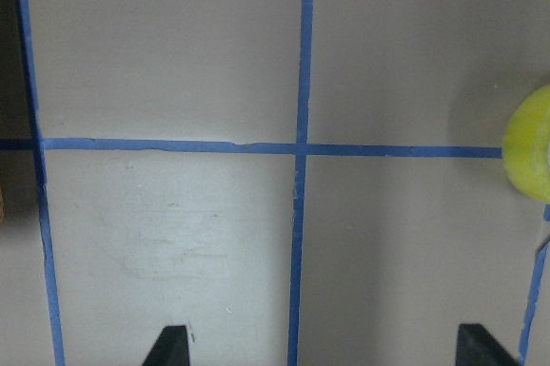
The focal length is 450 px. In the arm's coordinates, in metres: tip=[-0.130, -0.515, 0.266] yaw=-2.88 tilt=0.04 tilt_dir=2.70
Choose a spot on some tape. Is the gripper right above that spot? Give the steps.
Tape: at (534, 125)
Going straight down, the gripper lands at: (299, 201)
Error right in the picture ≈ 0.193 m
Error up in the picture ≈ 0.067 m
Picture right, in the arm's axes = (cos(yaw), sin(yaw)) = (cos(-2.88), sin(-2.88)) = (-0.966, -0.259)
Picture up, in the arm's axes = (-sin(yaw), cos(yaw)) = (0.259, -0.966)
Move = error right × picture right + error up × picture up = 0.193 × (-0.966, -0.259) + 0.067 × (0.259, -0.966) = (-0.169, -0.115) m
Target = tip + move = (-0.130, -0.515) + (-0.169, -0.115) = (-0.299, -0.630) m
Distance to move = √((-0.169)² + (-0.115)²) = 0.204 m
Lined up (within 0.02 m)? 0.204 ≥ 0.02, so no
